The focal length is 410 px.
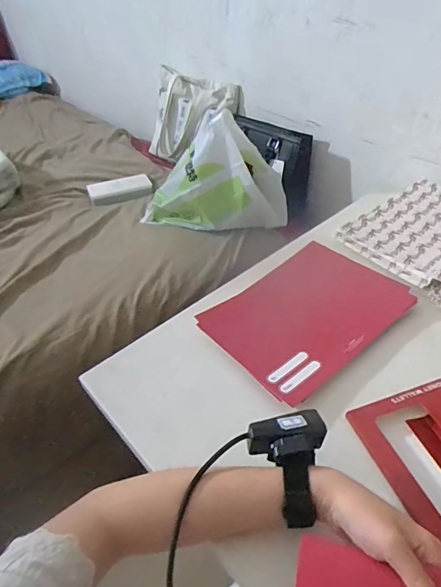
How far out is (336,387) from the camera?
0.48 m

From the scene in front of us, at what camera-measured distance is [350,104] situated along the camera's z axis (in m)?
0.91

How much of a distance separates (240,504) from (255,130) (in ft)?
2.84

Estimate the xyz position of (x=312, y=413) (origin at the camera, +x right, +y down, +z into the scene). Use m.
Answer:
(0.087, 0.114, 0.385)

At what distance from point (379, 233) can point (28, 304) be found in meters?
0.65

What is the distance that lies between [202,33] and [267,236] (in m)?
0.65

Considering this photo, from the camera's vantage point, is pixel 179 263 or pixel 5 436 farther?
pixel 179 263

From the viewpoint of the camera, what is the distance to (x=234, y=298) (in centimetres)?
59.4

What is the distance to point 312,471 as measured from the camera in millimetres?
341

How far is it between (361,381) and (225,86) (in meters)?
0.93

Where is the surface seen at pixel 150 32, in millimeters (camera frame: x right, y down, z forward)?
(-247, -926, 1433)

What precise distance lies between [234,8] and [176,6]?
12.23 inches

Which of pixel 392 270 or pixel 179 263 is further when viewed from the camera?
pixel 179 263

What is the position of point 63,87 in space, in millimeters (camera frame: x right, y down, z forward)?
(-661, -868, 1707)

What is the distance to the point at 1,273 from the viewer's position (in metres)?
0.85

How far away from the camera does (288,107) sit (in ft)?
3.32

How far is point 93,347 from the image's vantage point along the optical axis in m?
0.73

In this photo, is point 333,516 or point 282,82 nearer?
point 333,516

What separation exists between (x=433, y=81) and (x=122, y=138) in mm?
950

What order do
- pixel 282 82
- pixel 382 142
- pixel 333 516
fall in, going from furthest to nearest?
pixel 282 82, pixel 382 142, pixel 333 516

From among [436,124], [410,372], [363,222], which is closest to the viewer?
[410,372]

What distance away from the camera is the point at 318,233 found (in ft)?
2.28

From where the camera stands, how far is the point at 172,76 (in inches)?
47.66
